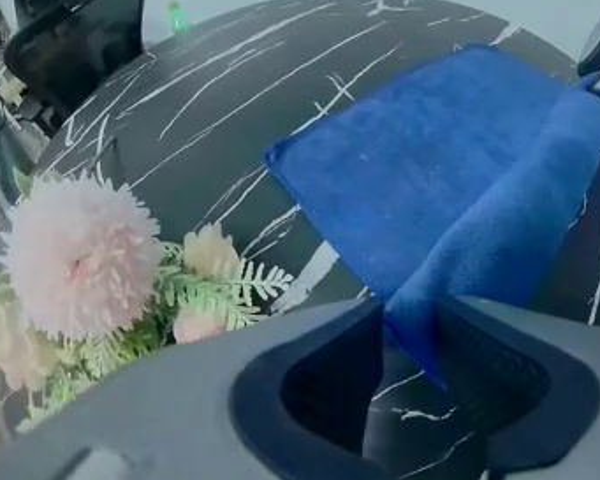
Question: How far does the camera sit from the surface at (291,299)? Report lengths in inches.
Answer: 6.5 in

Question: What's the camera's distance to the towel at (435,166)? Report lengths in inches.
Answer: 6.5 in

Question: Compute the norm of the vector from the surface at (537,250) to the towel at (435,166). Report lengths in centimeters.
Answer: 9.2 cm

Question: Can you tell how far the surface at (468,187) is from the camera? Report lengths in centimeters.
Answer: 15.1 cm

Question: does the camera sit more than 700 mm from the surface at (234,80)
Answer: no

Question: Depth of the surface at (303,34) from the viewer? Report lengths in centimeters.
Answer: 31.5 cm

